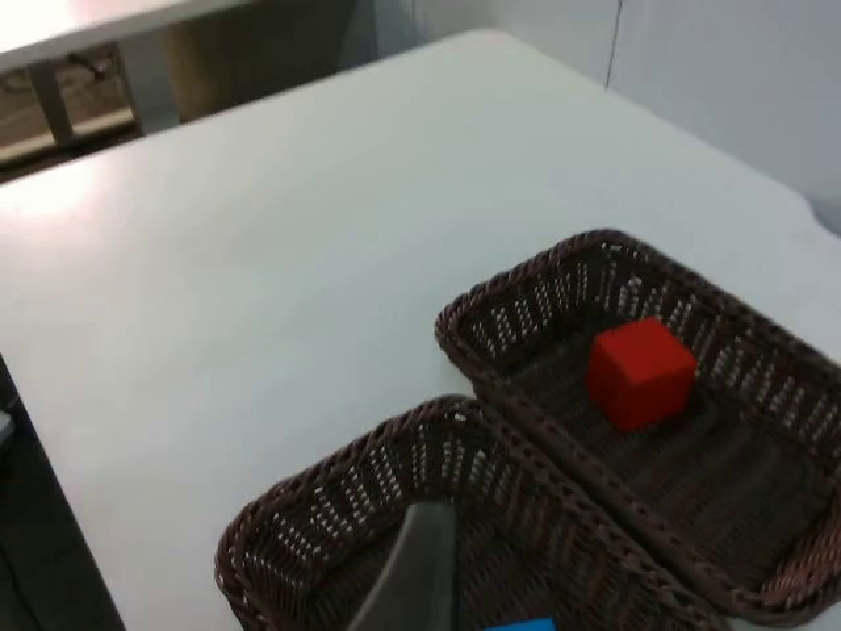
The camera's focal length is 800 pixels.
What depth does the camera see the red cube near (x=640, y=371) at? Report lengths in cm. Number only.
52.4
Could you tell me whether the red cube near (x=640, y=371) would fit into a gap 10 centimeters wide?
yes
